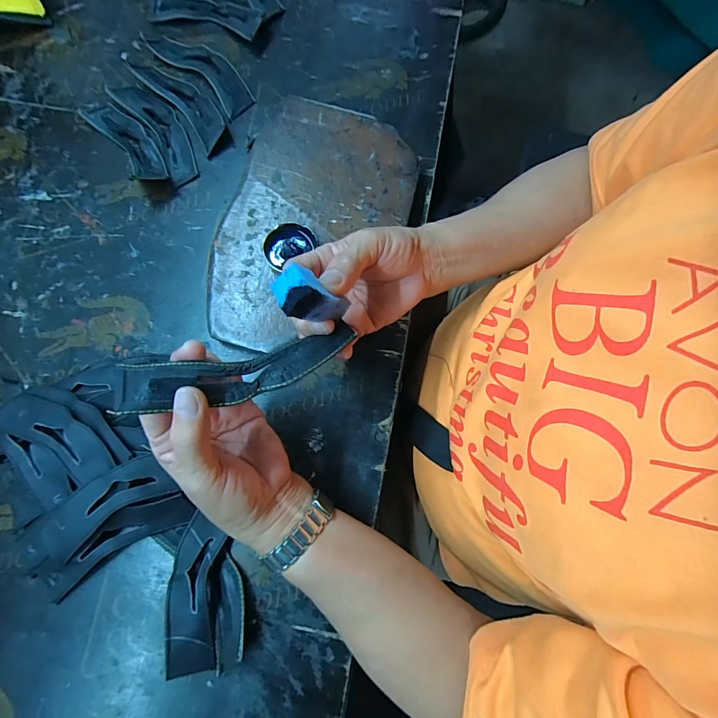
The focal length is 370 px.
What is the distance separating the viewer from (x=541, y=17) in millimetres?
1251

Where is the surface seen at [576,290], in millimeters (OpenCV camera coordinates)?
(129, -41, 218)

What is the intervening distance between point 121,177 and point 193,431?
341 millimetres

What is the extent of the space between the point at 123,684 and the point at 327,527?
0.212 metres

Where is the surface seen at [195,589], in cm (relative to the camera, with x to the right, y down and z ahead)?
(-13.1, 18.5, 29.4)

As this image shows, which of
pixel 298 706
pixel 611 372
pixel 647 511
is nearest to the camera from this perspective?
pixel 647 511

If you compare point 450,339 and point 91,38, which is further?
point 91,38

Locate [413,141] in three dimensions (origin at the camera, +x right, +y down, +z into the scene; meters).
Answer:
(0.058, -0.232, 0.394)

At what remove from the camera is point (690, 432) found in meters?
0.154

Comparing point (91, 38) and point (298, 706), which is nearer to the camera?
point (298, 706)

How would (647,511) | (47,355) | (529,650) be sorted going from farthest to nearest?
(47,355) → (529,650) → (647,511)

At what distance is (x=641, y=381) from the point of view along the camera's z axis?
179 millimetres

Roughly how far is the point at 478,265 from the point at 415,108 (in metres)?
0.216

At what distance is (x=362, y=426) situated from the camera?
332mm

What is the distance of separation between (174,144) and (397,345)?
329 millimetres

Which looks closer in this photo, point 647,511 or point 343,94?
point 647,511

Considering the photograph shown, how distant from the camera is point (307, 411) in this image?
1.101ft

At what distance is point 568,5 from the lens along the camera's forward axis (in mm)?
1235

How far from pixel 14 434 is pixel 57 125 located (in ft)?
1.131

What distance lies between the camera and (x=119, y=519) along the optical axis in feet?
0.956

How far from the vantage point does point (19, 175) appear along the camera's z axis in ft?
1.307

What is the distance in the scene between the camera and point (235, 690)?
0.952 feet

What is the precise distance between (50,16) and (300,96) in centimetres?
33.8
